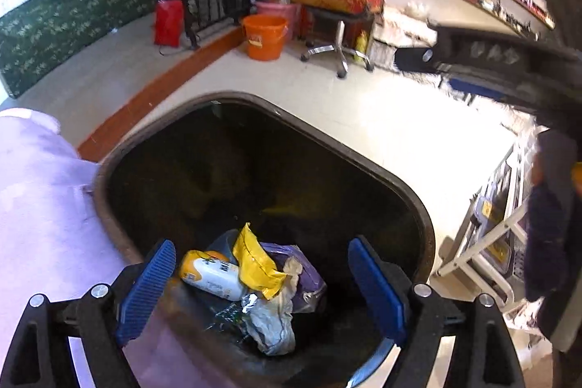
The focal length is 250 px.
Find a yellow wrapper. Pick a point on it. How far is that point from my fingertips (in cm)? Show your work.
Where the fingertips would meet: pixel (263, 238), depth ≈ 13.1 cm
Yellow wrapper: pixel (256, 266), depth ≈ 35.4 cm
Forward = object depth - fingertip depth = 35.4 - 13.1 = 22.3 cm
Right of the fingertips ≈ -1.0 cm
Down from the fingertips ≈ 10.3 cm
Straight-line distance = √(forward² + right² + down²) = √(22.3² + (-1.0)² + 10.3²) = 24.6 cm
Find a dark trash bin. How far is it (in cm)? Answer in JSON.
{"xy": [371, 190], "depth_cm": 22.0}
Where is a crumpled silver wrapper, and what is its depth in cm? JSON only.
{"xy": [272, 327], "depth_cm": 31.3}
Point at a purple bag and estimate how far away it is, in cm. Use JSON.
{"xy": [305, 274], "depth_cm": 35.9}
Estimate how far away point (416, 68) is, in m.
0.121
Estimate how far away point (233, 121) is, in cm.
29.2
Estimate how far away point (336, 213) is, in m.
0.275
